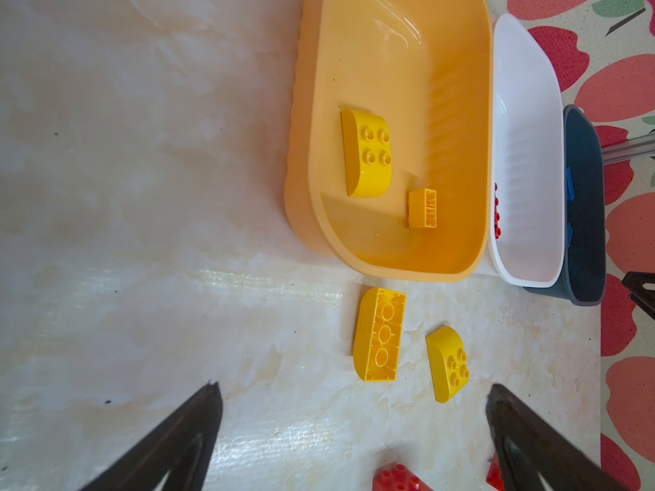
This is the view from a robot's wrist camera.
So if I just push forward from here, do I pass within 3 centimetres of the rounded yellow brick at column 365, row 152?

No

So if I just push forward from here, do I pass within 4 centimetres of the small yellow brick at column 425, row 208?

No

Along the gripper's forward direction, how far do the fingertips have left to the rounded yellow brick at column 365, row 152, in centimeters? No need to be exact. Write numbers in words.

Fifteen centimetres

